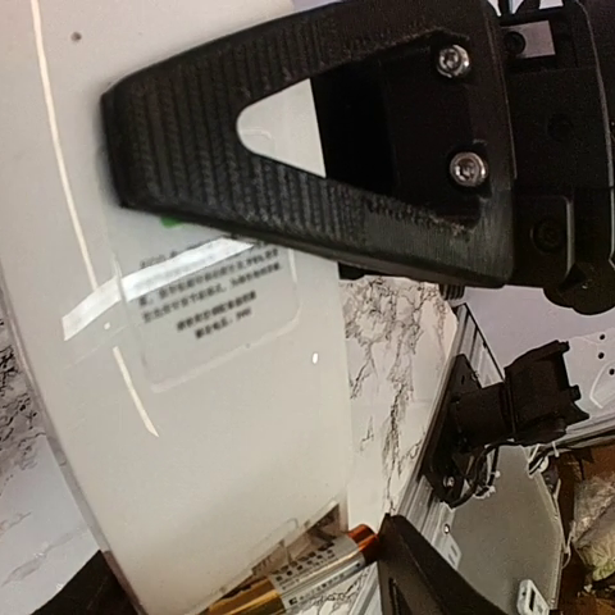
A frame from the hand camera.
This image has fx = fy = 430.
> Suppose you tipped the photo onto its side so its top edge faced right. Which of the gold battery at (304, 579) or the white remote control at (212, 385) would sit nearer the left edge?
the gold battery
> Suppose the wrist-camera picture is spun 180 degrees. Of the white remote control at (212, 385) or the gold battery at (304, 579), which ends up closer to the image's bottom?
the white remote control
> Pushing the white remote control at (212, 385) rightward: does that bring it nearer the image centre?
yes
